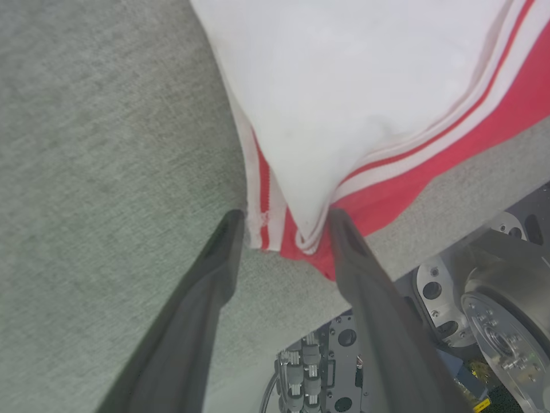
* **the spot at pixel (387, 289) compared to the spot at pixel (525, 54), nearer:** the spot at pixel (387, 289)
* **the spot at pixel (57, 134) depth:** 9.6 cm
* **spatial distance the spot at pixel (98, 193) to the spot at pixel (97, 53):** 4.7 cm
